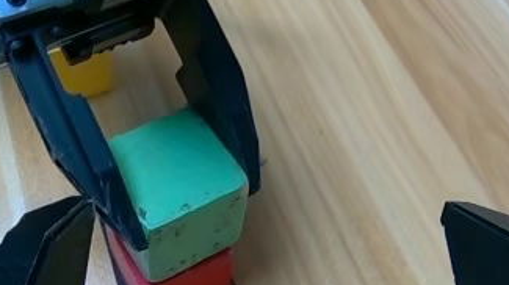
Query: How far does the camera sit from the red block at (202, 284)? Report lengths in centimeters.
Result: 25.4
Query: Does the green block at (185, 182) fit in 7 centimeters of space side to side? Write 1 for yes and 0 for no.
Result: 1
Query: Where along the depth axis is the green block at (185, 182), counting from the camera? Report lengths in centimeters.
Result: 21.3
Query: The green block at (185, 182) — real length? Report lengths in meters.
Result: 0.055
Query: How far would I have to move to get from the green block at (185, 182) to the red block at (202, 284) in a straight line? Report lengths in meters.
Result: 0.058
